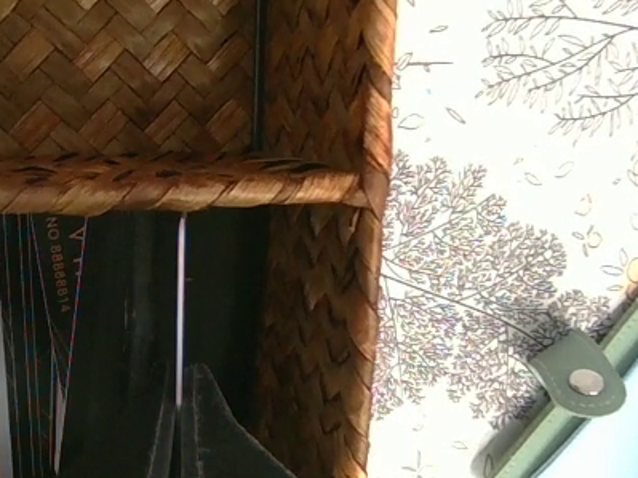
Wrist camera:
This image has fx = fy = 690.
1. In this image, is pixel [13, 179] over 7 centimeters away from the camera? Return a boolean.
true
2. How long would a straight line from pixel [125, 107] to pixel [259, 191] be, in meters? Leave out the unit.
0.080
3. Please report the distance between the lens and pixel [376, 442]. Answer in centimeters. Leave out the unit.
24.3
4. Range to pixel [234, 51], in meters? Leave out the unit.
0.195
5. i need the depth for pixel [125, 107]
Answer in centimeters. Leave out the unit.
18.7
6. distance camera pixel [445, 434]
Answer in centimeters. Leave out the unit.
25.3
